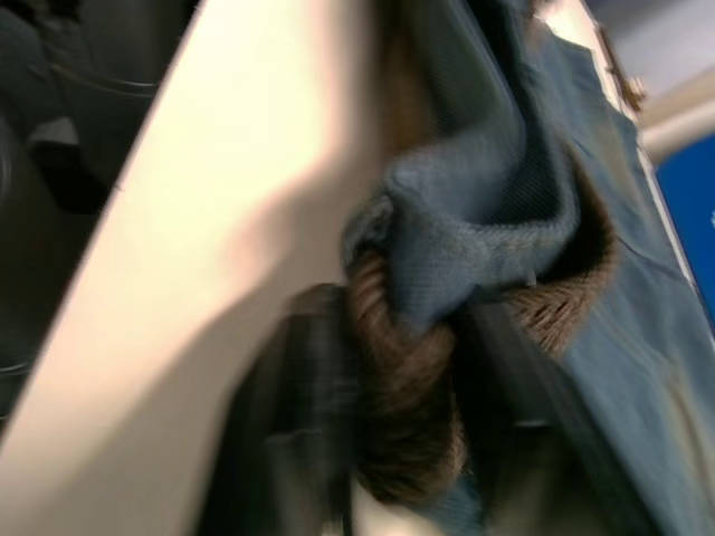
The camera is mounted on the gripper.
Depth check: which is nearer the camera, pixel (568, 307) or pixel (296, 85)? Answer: pixel (568, 307)
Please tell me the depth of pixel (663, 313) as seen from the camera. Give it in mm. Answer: 274 mm
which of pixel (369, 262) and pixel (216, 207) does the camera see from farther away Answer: pixel (216, 207)
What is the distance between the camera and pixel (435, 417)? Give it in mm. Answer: 79 mm
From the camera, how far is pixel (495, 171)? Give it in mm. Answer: 105 mm
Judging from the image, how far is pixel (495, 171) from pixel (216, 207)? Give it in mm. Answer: 68 mm
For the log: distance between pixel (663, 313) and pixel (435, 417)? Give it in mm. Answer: 264 mm
